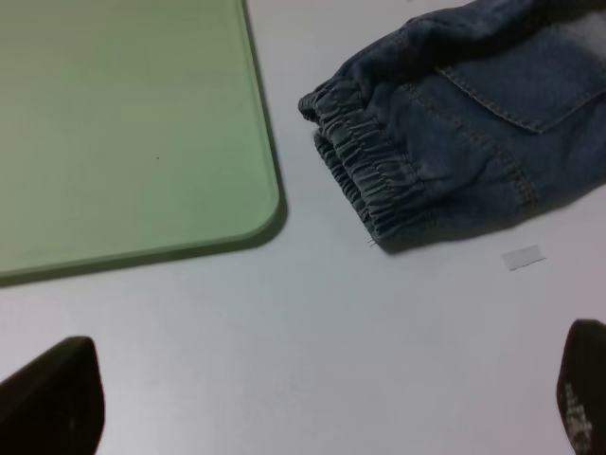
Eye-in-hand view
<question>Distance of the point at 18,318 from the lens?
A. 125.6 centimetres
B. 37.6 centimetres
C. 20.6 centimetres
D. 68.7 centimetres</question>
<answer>B.</answer>
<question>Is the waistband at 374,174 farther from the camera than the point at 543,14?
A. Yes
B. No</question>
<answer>B.</answer>
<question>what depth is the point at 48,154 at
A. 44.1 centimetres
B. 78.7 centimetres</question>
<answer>A.</answer>
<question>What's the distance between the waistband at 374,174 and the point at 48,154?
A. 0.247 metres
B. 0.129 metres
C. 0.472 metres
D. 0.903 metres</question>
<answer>A.</answer>
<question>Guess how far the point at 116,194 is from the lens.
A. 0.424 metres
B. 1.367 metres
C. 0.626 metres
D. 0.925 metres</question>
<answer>A.</answer>
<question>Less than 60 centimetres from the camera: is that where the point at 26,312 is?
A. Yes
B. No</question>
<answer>A.</answer>
